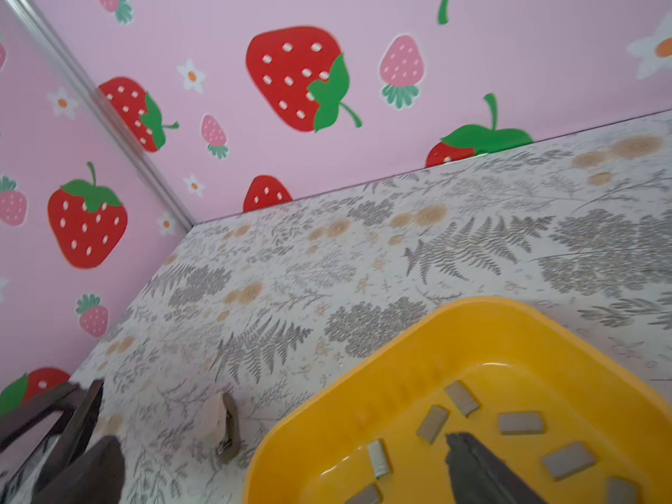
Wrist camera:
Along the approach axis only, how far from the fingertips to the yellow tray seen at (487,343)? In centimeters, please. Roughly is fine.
Approximately 17 cm.

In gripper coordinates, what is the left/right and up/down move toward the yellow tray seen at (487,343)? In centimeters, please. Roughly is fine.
Right by 17 cm and down by 11 cm.

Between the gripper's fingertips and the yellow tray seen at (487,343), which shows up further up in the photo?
The yellow tray seen at (487,343).

